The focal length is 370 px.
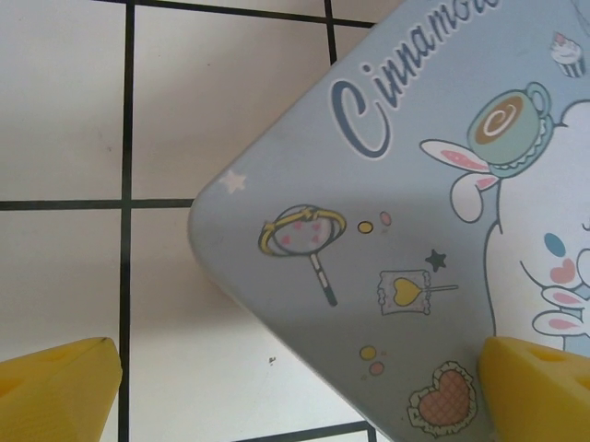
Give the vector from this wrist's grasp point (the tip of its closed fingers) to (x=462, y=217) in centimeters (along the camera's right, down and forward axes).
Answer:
(4.5, -3.6, 0.6)

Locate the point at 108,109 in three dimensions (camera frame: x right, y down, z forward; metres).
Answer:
(-0.082, -0.050, 0.160)

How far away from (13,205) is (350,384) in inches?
5.73

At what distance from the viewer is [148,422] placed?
13.9 centimetres

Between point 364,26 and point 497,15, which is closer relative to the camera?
point 497,15

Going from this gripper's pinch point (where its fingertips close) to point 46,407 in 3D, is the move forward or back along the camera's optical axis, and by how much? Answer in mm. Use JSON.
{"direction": "back", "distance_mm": 25}

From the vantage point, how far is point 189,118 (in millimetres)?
167

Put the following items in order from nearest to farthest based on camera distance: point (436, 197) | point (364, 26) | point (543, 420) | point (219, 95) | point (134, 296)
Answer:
point (543, 420) < point (436, 197) < point (134, 296) < point (219, 95) < point (364, 26)

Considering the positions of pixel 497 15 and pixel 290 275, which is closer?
pixel 290 275

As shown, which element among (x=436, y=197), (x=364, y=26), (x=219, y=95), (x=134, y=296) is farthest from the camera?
(x=364, y=26)

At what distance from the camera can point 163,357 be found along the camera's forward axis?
14.5cm

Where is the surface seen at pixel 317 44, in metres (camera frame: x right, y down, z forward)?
(0.013, -0.093, 0.189)

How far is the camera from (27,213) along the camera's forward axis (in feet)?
0.47

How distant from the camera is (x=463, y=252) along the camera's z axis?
3.84 inches

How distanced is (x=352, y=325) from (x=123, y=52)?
0.16 meters

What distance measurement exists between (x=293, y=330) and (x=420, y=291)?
3.4 centimetres

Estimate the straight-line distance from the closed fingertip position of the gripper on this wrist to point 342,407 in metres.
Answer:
0.08

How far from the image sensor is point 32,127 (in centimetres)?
15.1

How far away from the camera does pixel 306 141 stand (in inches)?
3.68

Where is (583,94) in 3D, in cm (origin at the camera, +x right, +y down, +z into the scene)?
(9.6, -4.3, 11.9)

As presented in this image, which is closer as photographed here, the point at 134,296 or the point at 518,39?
the point at 518,39

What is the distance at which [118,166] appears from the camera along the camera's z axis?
15.6cm

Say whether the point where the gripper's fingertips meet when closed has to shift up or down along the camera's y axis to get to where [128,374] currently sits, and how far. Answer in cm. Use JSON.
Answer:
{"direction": "down", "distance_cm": 2.5}

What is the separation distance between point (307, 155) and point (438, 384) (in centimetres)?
6.5

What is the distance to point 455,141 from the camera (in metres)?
0.10

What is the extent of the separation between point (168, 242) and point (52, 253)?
0.04 m

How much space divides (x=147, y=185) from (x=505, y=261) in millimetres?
137
